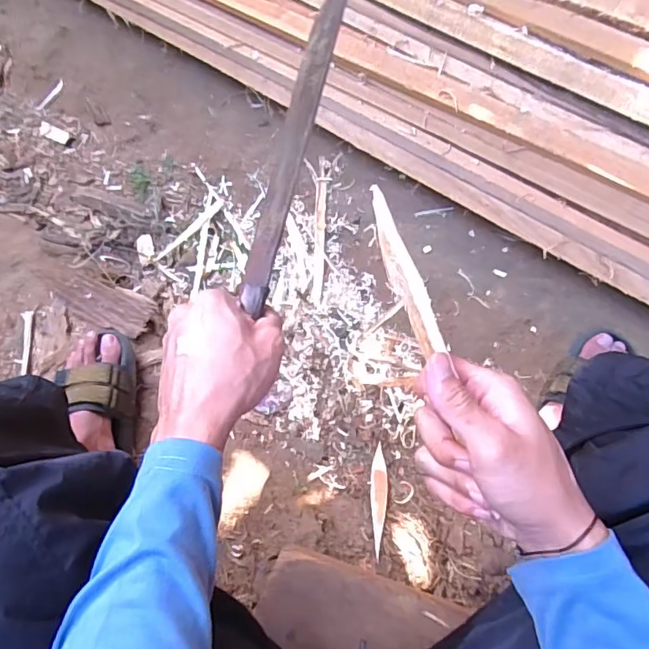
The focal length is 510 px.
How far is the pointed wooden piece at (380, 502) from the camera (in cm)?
76.8
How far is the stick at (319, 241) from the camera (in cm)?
87.5
